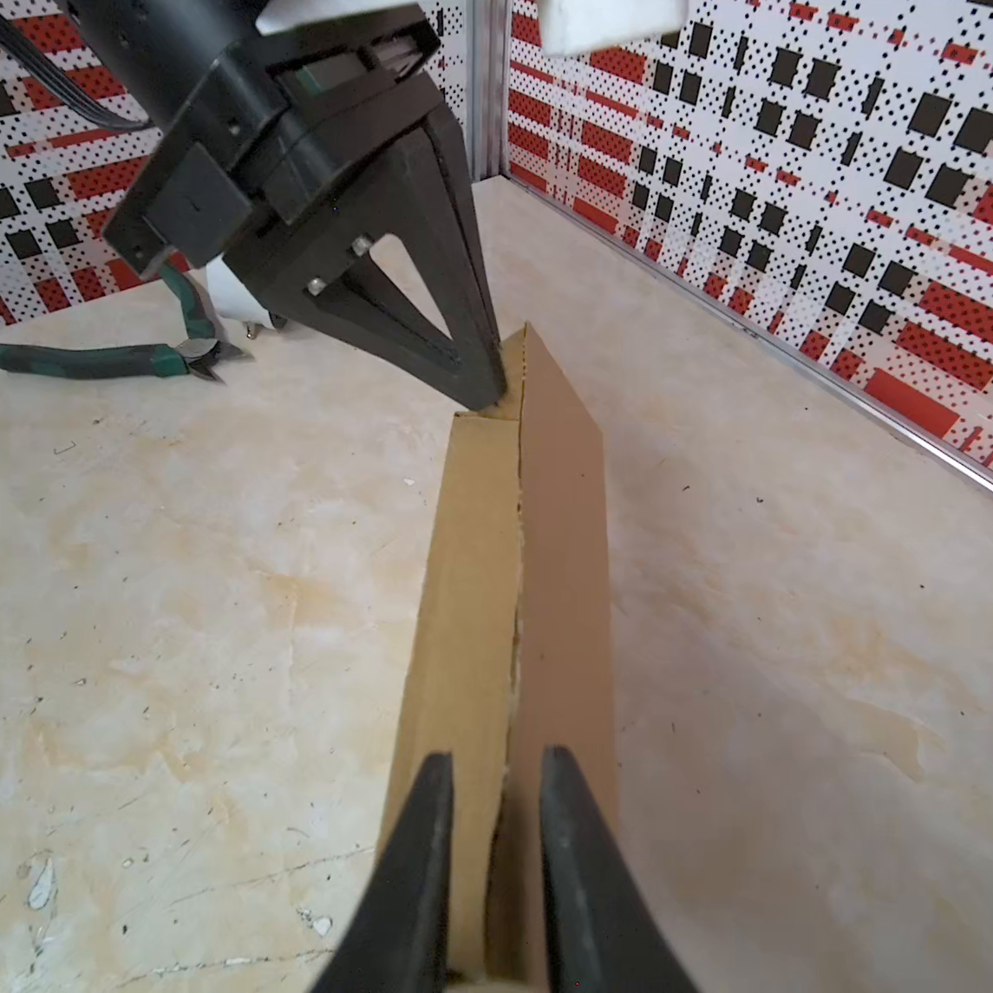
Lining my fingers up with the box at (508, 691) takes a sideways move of 4 millimetres to the right.
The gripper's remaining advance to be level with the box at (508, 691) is 16 millimetres.
